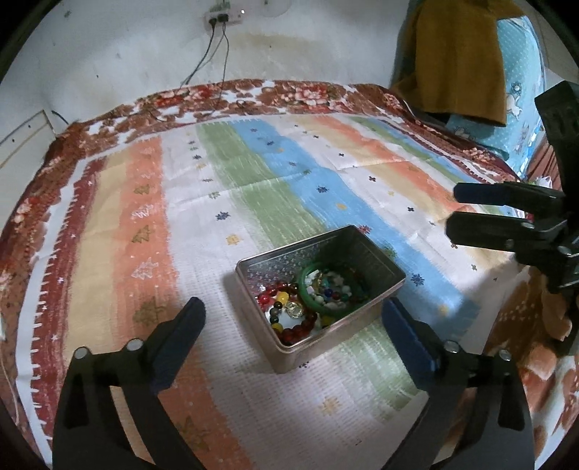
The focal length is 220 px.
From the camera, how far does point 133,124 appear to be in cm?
59.6

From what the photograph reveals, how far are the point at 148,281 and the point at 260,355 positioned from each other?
0.162m

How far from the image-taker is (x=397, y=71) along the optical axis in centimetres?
111.2

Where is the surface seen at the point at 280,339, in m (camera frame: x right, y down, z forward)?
(-0.012, 0.102, 0.208)

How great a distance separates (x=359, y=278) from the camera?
25.7 cm

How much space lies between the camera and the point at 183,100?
0.758m

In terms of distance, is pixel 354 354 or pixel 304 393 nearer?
pixel 304 393

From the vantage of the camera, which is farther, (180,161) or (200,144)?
(200,144)

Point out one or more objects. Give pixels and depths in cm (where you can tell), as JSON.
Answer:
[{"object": "blue pillow", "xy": [518, 90]}, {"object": "gold charm", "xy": [293, 308], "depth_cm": 23.7}, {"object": "mustard cloth", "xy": [459, 54]}, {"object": "green bangle", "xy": [327, 306]}, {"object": "open metal tin", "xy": [380, 252], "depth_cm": 22.1}, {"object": "red bead bracelet", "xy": [296, 331]}]

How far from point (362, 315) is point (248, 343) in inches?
4.45

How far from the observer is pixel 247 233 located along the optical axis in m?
0.313

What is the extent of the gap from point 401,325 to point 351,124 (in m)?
0.865

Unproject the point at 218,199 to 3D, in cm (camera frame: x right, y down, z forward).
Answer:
(-12.6, -6.7, 36.1)

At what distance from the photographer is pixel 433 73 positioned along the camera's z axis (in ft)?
2.613

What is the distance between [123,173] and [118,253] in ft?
0.876

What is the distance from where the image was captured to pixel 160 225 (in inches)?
11.89

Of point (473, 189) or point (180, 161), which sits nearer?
point (473, 189)

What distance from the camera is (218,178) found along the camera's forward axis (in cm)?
40.5
